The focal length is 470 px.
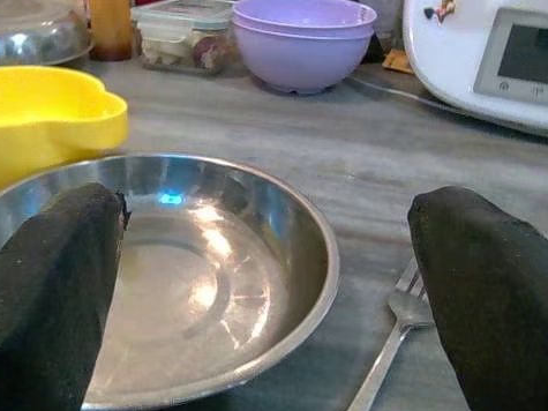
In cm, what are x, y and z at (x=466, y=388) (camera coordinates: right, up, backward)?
(3.2, -3.0, -8.1)

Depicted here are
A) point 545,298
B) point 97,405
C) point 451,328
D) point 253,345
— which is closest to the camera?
point 545,298

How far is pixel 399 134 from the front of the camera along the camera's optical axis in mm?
403

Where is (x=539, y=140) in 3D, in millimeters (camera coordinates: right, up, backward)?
(229, 57, -416)

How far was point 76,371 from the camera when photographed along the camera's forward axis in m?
0.070

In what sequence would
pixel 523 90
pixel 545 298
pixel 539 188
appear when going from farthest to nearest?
pixel 523 90 > pixel 539 188 > pixel 545 298

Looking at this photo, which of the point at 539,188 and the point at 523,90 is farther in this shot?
the point at 523,90

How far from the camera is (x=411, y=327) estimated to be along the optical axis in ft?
0.677

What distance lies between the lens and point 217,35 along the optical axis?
47.9 cm

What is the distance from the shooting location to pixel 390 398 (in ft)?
0.574

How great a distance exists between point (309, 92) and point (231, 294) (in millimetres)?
310

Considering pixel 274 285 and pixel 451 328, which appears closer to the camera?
pixel 451 328

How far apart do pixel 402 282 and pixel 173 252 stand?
0.369 feet

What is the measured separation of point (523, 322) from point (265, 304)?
142 millimetres

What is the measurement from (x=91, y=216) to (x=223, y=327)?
0.402 ft

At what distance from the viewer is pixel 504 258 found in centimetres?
7.2

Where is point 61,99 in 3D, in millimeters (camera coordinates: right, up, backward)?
(-141, 70, -299)

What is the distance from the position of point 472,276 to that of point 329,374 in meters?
0.116

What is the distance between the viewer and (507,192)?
0.329m

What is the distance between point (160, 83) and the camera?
18.52 inches

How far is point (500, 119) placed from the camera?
419 millimetres

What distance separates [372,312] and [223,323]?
67 millimetres

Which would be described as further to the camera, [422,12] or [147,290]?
[422,12]
